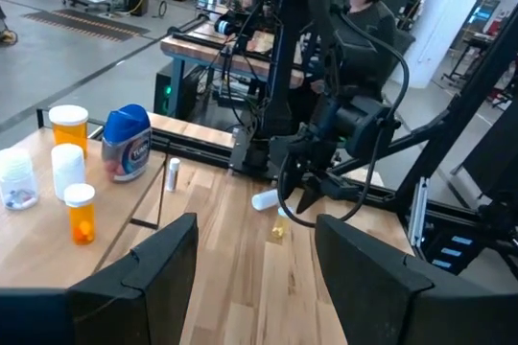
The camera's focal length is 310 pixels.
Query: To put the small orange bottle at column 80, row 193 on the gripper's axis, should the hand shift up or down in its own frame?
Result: Down
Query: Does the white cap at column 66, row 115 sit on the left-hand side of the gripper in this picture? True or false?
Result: True
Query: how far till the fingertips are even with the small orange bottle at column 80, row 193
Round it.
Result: 17 centimeters
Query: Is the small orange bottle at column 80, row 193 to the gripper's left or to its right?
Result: Left
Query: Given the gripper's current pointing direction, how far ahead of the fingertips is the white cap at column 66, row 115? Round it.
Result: 30 centimeters
